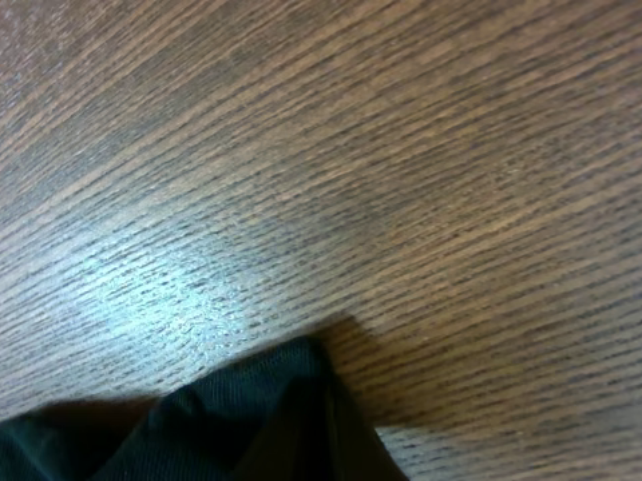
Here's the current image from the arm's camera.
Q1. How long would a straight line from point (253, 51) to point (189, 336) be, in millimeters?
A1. Looks like 69 millimeters.

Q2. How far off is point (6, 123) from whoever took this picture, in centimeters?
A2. Approximately 11.8 centimeters.

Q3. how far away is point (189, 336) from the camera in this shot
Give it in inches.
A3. That's 4.3 inches.

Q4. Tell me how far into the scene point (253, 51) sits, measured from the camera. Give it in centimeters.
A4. Roughly 9.4 centimeters from the viewpoint.

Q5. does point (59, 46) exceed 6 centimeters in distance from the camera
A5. yep

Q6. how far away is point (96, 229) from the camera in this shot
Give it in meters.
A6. The camera is 0.113 meters from point (96, 229).

